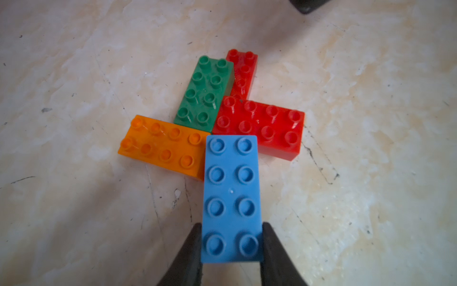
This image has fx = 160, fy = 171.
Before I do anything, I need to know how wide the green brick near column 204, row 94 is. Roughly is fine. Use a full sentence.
Side to side, the width of the green brick near column 204, row 94 is about 29 mm.

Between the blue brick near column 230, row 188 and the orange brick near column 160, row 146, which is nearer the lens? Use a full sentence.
Of the orange brick near column 160, row 146 and the blue brick near column 230, row 188, the shallower in depth is the blue brick.

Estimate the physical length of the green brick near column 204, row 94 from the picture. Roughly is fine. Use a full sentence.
Measured end to end, the green brick near column 204, row 94 is approximately 59 mm.

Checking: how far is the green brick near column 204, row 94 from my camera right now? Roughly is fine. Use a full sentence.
The camera sees the green brick near column 204, row 94 at a depth of 126 mm.

